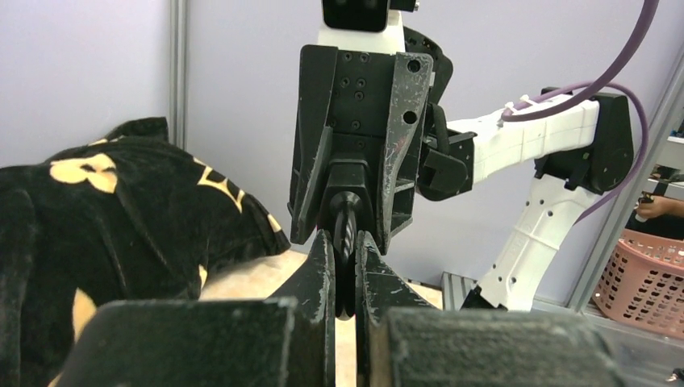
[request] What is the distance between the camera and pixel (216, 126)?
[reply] The depth of pixel (216, 126) is 860 mm.
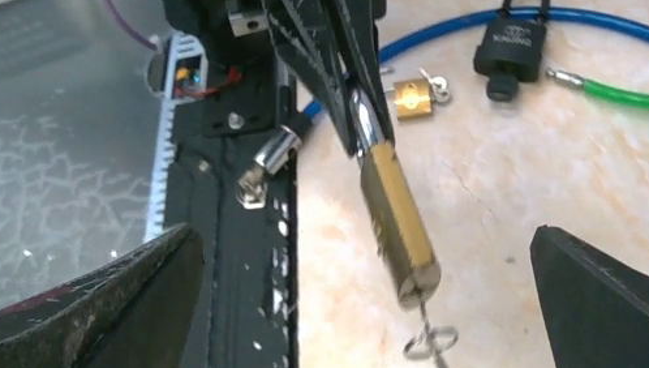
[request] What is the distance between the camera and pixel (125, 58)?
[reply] The depth of pixel (125, 58) is 613 mm.
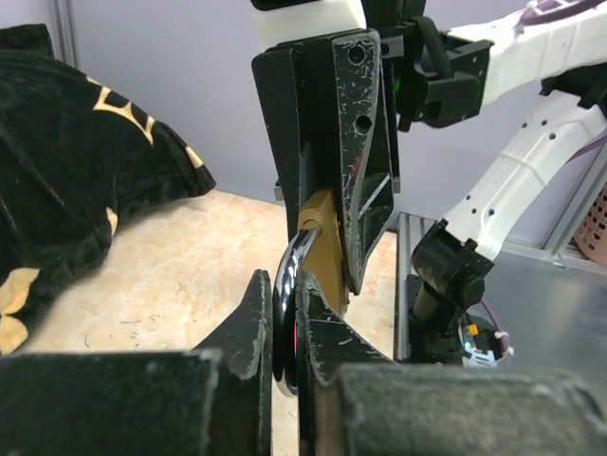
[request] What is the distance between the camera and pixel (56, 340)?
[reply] The depth of pixel (56, 340) is 464 mm.
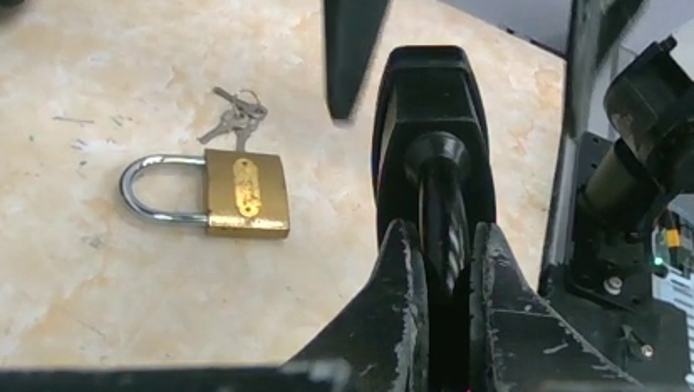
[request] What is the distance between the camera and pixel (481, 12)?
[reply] The depth of pixel (481, 12) is 811 mm.
